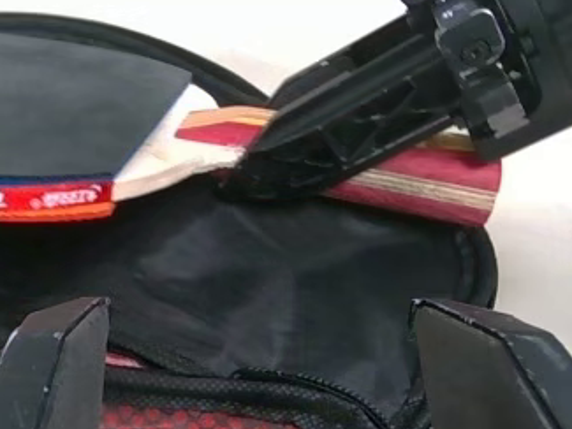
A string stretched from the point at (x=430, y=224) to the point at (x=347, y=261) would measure 3.4 centimetres.
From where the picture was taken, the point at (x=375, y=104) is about 19.7 centimetres away.
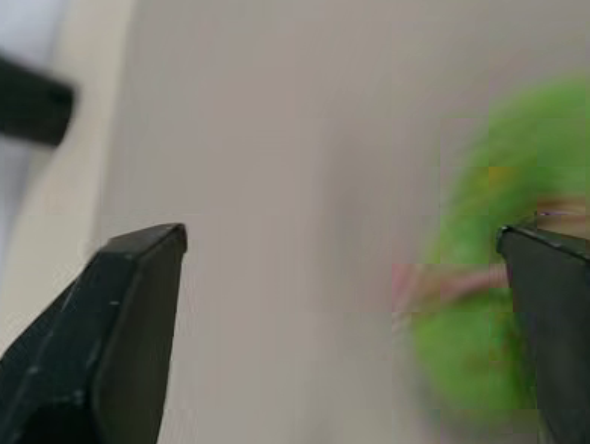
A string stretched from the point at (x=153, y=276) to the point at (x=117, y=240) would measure 1.0 centimetres.
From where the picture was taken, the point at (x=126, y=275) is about 7.3 centimetres away.
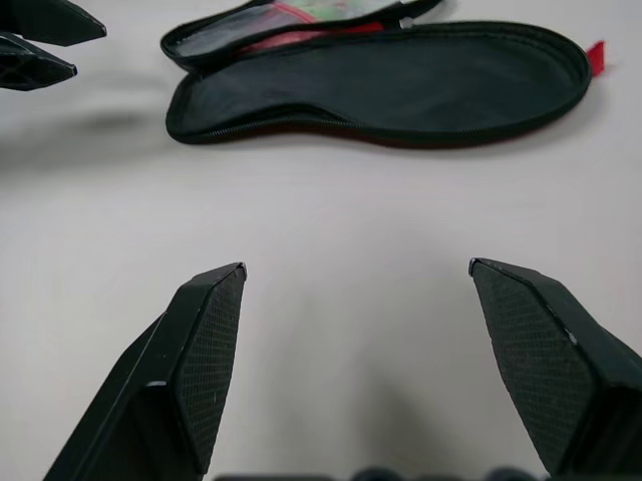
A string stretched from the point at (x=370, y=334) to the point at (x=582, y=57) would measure 22.4 centimetres.
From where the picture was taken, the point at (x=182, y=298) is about 7.6 centimetres away.
